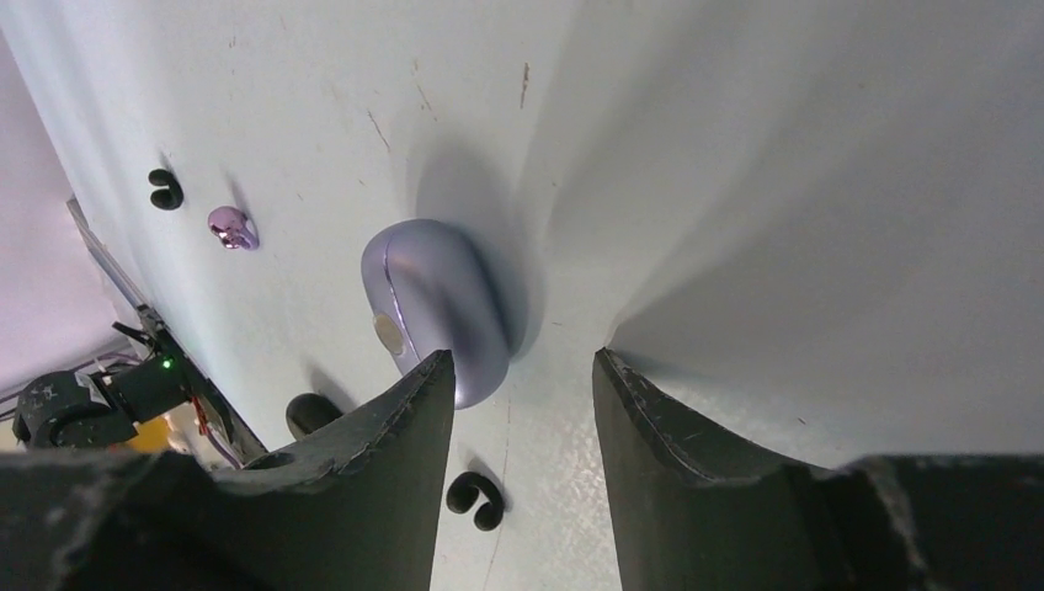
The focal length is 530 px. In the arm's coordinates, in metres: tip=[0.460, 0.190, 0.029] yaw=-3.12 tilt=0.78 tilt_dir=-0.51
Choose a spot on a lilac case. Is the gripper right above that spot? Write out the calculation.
Lilac case: at (432, 296)
Spot straight below the gripper: (556, 336)
Error right in the image ≈ -0.027 m
Error up in the image ≈ 0.014 m
Image right, in the arm's axes = (cos(yaw), sin(yaw)) = (cos(-3.12), sin(-3.12)) = (-1.000, -0.022)
Image up, in the arm's axes = (-sin(yaw), cos(yaw)) = (0.022, -1.000)
Move = error right · image right + error up · image up = -0.027 · (-1.000, -0.022) + 0.014 · (0.022, -1.000) = (0.027, -0.013) m
New position = tip + move = (0.460, 0.190) + (0.027, -0.013) = (0.487, 0.177) m
Distance to move = √(0.027² + (-0.013)²) = 0.030 m
Lined up (within 0.02 m)? 0.030 ≥ 0.02, so no
